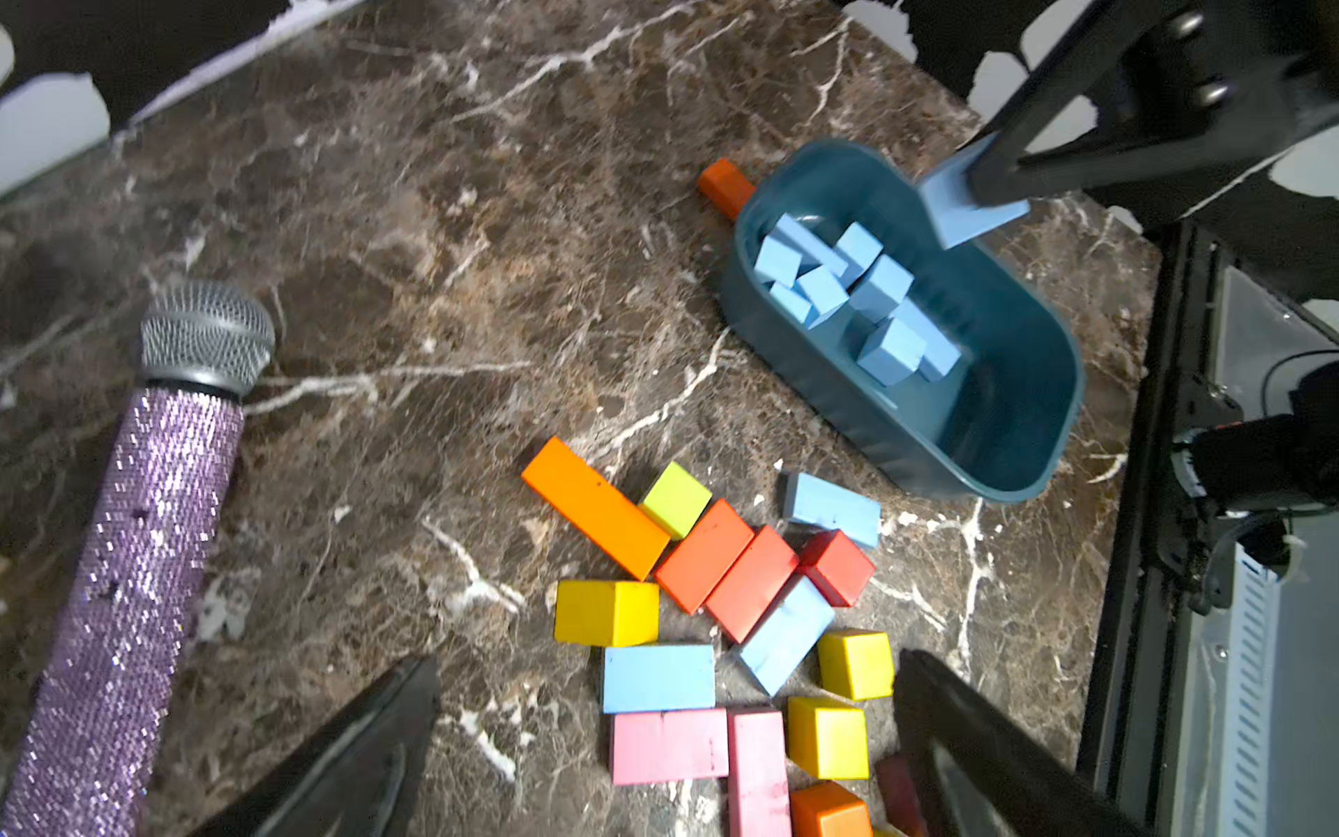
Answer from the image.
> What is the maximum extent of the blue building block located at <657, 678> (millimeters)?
58 mm
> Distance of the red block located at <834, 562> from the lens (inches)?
10.7 in
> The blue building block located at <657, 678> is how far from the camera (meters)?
0.244 m
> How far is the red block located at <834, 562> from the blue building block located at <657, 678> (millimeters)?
116 mm
